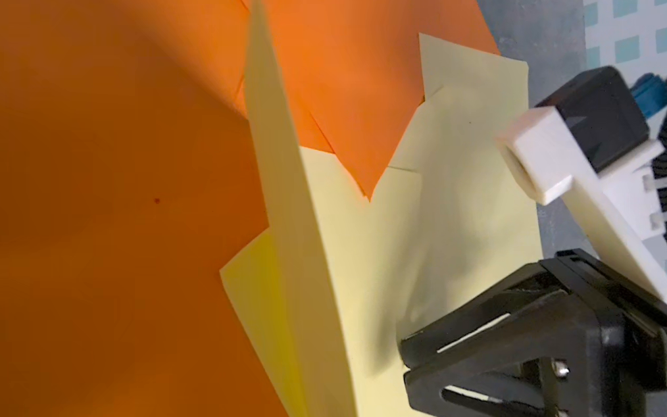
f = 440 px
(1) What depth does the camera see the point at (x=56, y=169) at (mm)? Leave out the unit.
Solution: 113
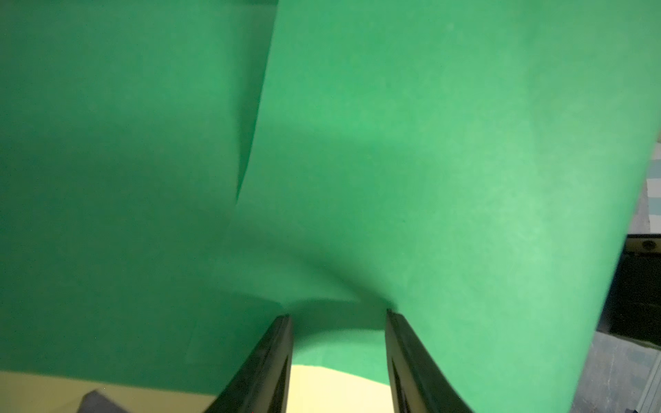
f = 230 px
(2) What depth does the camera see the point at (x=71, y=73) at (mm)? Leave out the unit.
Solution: 76
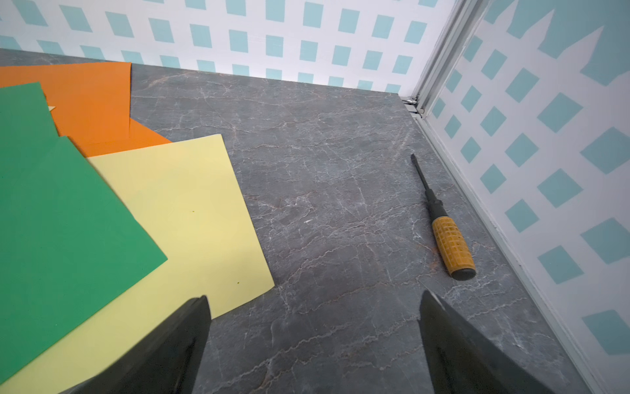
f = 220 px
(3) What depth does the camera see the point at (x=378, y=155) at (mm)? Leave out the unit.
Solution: 301
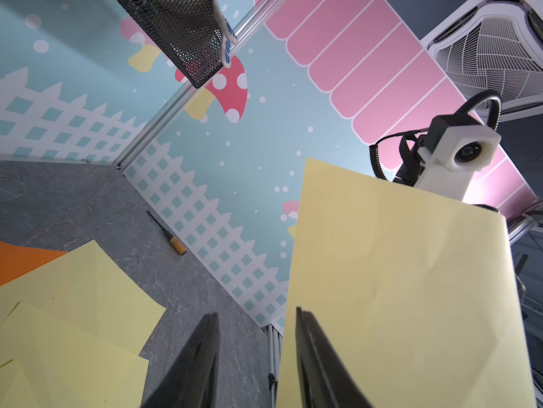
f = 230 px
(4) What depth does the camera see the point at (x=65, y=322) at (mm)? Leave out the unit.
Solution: 292
